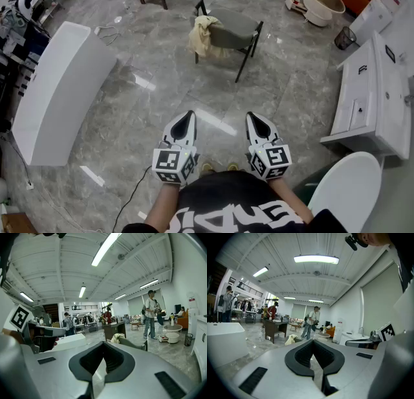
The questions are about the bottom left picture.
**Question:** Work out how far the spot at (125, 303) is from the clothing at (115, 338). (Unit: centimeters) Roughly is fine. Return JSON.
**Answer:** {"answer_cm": 483}

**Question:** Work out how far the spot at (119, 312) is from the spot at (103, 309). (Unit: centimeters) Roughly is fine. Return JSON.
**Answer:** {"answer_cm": 170}

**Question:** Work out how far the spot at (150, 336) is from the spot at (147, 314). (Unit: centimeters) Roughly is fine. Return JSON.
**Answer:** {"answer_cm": 94}

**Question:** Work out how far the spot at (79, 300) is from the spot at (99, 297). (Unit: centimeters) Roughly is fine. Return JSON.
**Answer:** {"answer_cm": 167}

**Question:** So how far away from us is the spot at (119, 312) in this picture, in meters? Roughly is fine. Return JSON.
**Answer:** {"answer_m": 5.16}

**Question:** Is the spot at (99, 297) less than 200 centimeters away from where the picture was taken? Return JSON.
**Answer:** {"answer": false}

